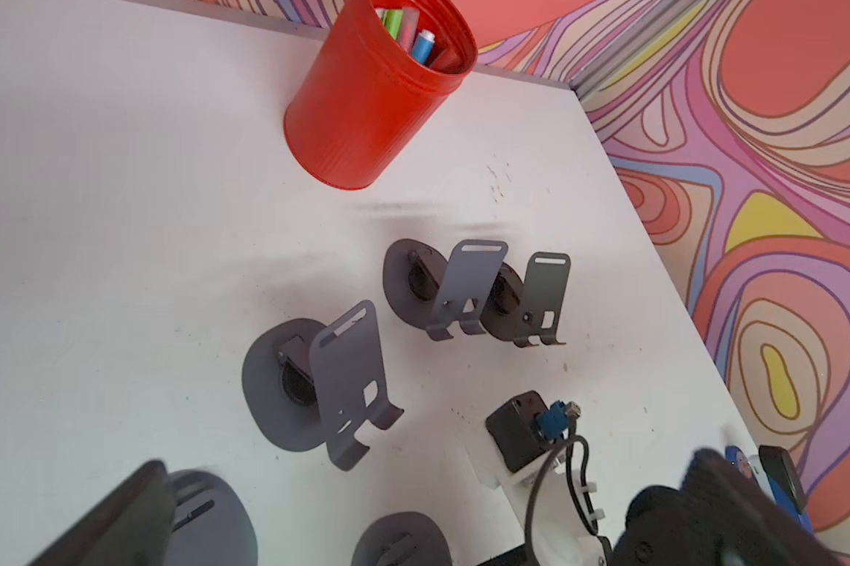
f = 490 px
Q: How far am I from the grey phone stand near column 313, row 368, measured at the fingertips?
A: Looks like 20.1 cm.
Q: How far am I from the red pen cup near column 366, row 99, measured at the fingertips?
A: Looks like 31.4 cm.
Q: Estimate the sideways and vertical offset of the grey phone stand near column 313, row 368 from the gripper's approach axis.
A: You'd move 5.6 cm to the left and 11.6 cm down.
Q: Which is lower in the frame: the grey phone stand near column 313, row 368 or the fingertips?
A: The fingertips are lower in the frame.
